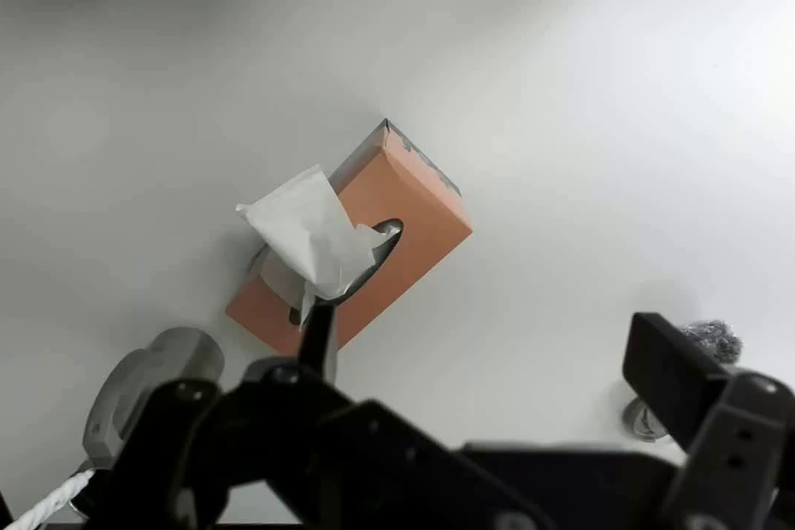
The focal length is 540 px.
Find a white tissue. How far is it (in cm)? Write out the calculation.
Position in the image: (319, 258)
Edges: (268, 194), (351, 282)
Span in pixels = sqrt((351 - 268)^2 + (282 - 194)^2) = 121 px
True span ≈ 9.7 cm
Depth = focal length * true span / span in pixels = 540 * 9.7 / 121 = 43.3 cm
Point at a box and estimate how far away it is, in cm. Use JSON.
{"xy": [391, 185], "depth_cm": 48.1}
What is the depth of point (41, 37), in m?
0.55
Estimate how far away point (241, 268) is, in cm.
66.2
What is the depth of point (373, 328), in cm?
70.0
